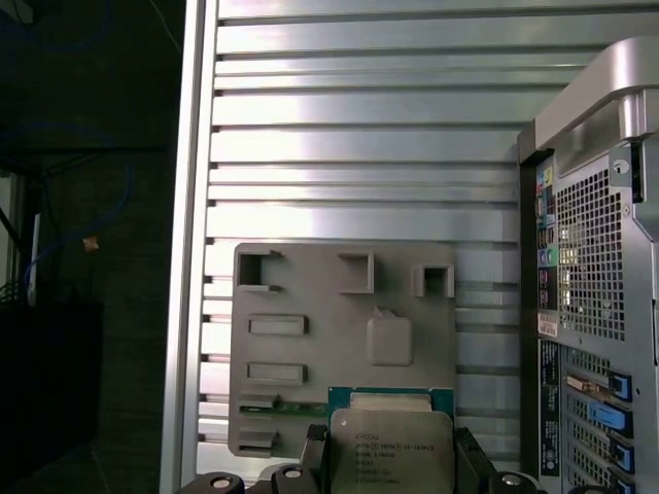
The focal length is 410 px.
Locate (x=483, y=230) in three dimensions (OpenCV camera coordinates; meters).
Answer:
(0.150, -0.021, 0.396)

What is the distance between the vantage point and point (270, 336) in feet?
1.314

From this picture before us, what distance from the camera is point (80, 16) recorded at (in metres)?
1.385

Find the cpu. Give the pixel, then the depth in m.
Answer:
(391,437), 0.120 m

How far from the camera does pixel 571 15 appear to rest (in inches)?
15.83

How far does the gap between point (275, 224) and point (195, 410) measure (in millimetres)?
205

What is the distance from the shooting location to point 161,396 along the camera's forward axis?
1.261 metres

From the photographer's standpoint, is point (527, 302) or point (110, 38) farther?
point (110, 38)

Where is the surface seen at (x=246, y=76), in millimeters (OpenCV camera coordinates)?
(-89, -187, 433)

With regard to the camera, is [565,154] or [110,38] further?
[110,38]

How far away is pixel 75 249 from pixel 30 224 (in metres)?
0.147

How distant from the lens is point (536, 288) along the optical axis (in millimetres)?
370

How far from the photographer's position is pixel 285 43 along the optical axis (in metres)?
0.430

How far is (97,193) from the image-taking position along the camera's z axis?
1337 millimetres

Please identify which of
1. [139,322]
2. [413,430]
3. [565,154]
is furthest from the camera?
[139,322]

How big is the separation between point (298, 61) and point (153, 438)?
1246mm

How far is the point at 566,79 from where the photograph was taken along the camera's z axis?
1.305 ft

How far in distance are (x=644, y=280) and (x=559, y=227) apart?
0.359 feet
